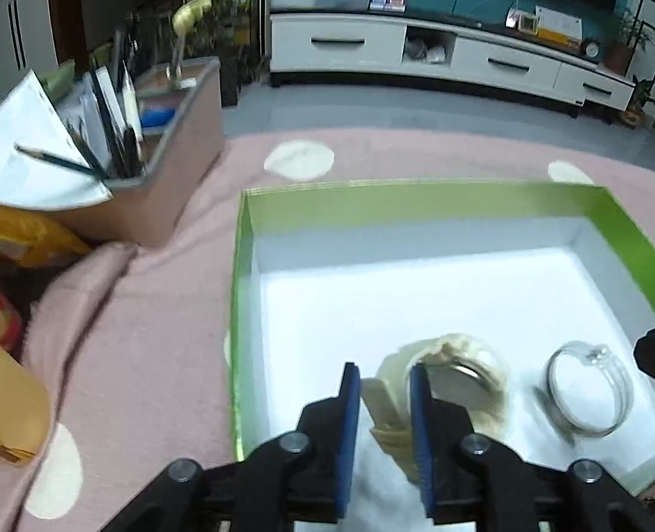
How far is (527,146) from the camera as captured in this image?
0.407 meters

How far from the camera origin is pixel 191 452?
0.176 meters

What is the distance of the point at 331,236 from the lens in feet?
0.786

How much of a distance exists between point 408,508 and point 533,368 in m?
0.123

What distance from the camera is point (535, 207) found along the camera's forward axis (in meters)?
0.241

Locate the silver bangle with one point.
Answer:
[590, 397]

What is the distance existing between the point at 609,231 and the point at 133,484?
14.83 inches

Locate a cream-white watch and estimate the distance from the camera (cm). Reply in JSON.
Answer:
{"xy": [461, 379], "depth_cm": 12.7}

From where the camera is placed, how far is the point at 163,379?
0.206 metres

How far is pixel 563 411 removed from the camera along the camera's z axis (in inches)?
7.08

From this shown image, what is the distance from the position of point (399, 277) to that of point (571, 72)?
6.438 feet

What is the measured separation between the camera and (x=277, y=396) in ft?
0.654

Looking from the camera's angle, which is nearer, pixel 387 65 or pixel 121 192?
pixel 121 192

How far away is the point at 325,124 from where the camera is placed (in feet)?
4.474

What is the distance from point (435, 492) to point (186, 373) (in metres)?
0.185

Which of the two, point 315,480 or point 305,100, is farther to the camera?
point 305,100

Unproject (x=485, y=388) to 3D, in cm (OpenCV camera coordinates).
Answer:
(5.8, 4.6, 12.4)

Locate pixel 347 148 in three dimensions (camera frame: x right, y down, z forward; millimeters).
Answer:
(19, -124, 376)

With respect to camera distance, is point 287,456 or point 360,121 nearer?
point 287,456

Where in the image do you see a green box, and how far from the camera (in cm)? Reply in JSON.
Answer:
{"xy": [240, 283], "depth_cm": 17.3}
